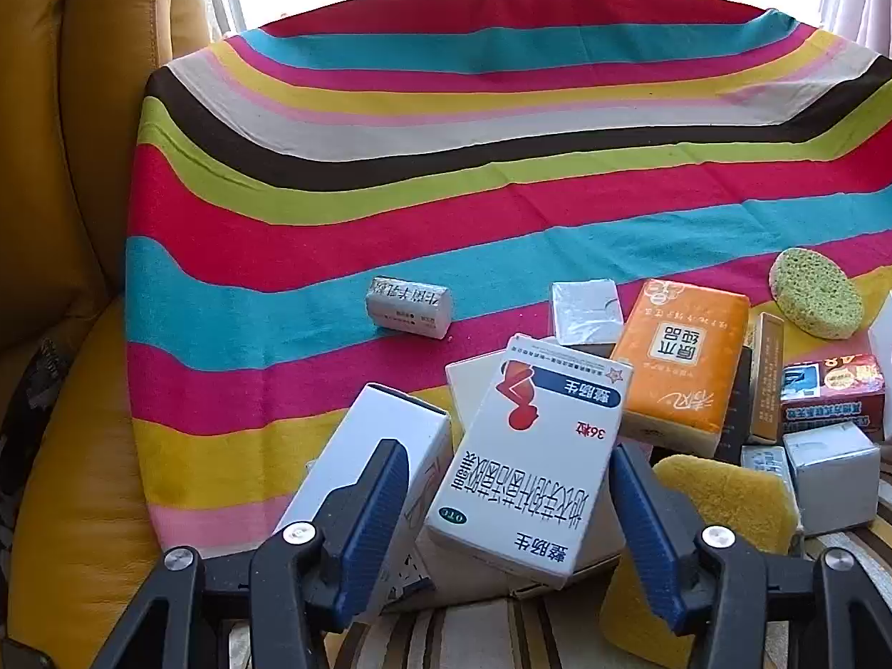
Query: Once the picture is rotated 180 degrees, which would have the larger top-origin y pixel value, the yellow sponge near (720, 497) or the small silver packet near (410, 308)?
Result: The small silver packet.
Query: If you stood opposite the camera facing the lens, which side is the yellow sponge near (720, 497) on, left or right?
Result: Left.
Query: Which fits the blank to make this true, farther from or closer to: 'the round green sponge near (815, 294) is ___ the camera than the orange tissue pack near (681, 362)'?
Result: Farther from.
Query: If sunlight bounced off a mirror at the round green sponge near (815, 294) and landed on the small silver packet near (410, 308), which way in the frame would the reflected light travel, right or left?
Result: Left.
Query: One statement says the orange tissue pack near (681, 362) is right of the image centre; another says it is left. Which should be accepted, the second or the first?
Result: The first.
